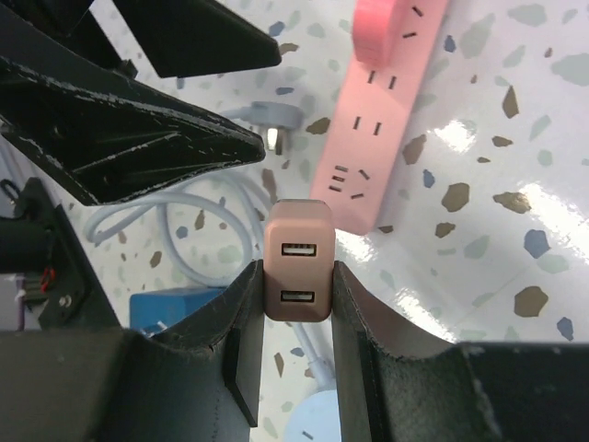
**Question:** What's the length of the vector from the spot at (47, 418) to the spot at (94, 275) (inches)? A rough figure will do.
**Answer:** 17in.

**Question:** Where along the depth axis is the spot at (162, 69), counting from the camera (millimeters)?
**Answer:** 208mm.

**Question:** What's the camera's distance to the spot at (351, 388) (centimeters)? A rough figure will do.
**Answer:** 8cm.

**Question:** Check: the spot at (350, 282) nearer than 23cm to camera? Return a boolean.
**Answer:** True

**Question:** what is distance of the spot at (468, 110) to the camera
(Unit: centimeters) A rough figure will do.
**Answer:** 22cm.

